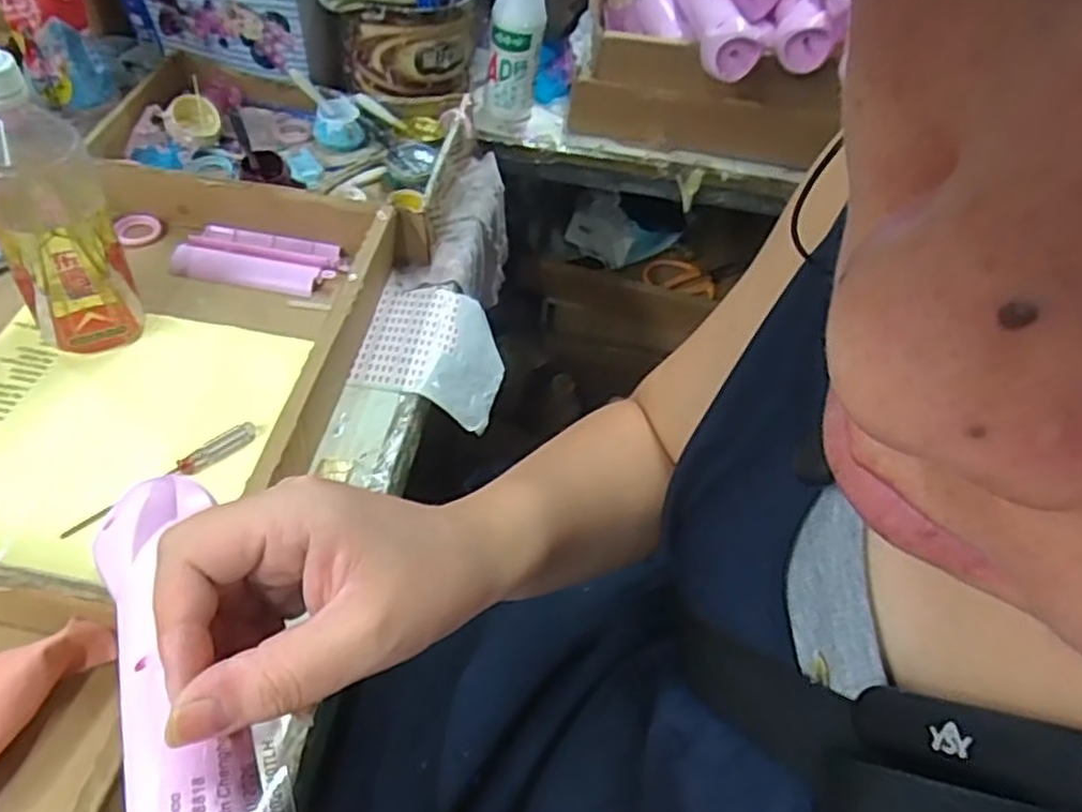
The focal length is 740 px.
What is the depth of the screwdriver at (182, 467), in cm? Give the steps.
Edge pixels: (61, 539), (256, 427)
Physical span across the line of sight ≈ 13.5 cm
Span in pixels = sqrt((256 - 61)^2 + (539 - 427)^2) = 225 px
Distance from the camera = focal length * physical span / span in pixels = 740 * 13.5 / 225 = 44.4 cm
